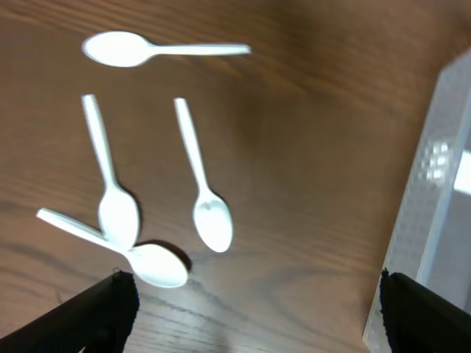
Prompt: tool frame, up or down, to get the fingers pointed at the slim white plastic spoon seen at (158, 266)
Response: To aim directly at the slim white plastic spoon seen at (158, 266), the end effector must shift, in its own frame, down.

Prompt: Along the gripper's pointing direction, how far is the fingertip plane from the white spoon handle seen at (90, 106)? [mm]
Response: 264 mm in the pointing direction.

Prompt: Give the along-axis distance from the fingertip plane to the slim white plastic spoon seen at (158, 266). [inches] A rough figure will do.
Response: The slim white plastic spoon seen at (158, 266) is 7 in ahead.

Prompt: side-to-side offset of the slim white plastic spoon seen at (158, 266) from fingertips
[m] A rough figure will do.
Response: Approximately 0.10 m to the left.

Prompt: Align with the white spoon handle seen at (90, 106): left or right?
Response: Should be left.

